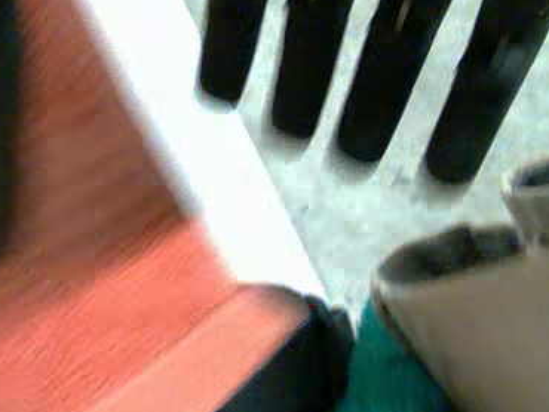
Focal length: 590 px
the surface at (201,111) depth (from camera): 451 millimetres
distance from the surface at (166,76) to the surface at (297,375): 295 millimetres
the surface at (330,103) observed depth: 531 millimetres
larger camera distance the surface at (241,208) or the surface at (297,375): The surface at (241,208)
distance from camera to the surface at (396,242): 534 millimetres
